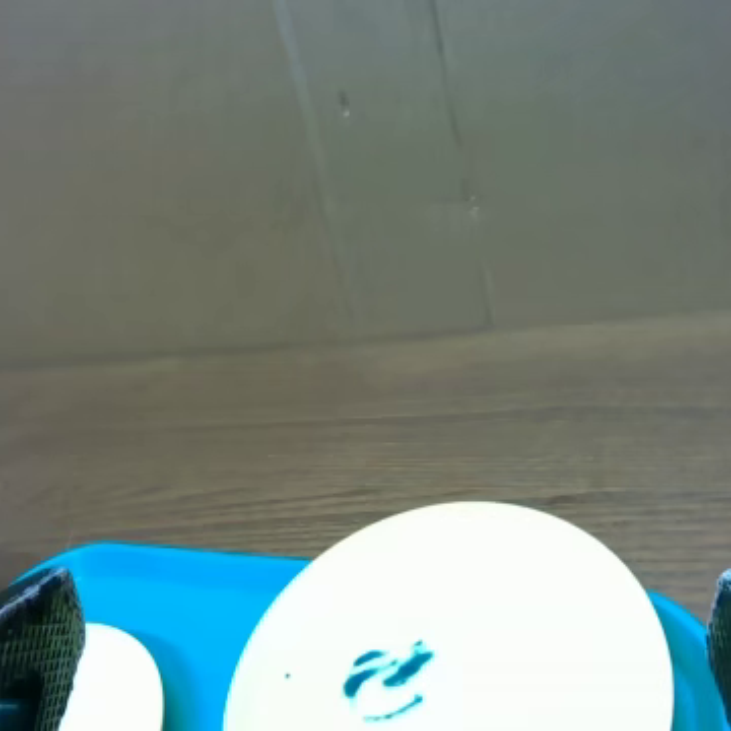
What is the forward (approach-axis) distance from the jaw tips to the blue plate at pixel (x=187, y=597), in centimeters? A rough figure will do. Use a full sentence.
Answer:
Along the tool axis, the blue plate at pixel (x=187, y=597) sits beyond the tool tip by 23 centimeters.
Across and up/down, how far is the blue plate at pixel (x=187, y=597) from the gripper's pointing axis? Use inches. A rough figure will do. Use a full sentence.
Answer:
To line the gripper up with the blue plate at pixel (x=187, y=597) in its own frame, it should move 5 inches to the left and 9 inches down.
